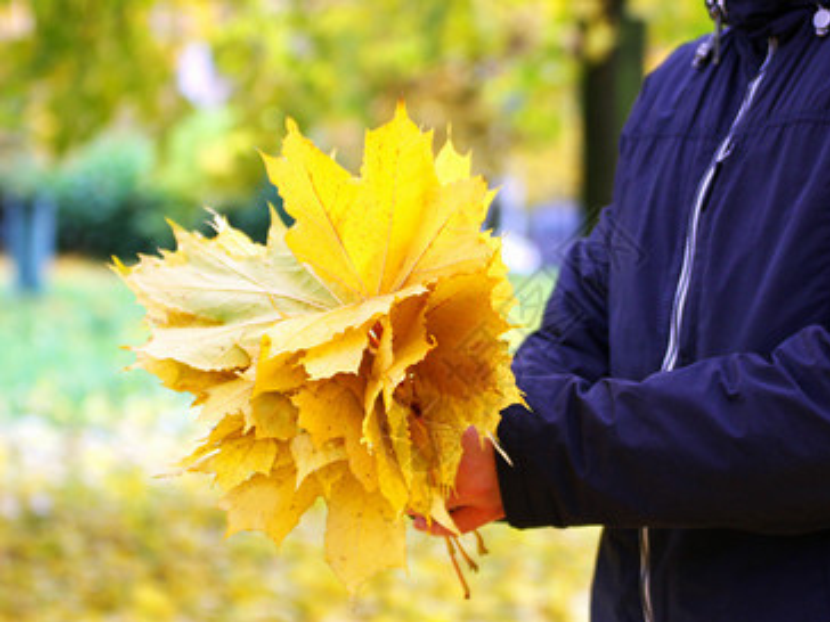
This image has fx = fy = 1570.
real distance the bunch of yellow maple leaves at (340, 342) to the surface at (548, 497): 0.3 meters
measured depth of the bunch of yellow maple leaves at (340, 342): 1.4 meters
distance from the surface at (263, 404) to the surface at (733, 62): 0.7 meters
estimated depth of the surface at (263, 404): 1.5 meters
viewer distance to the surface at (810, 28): 1.6 meters
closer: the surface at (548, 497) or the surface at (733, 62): The surface at (548, 497)
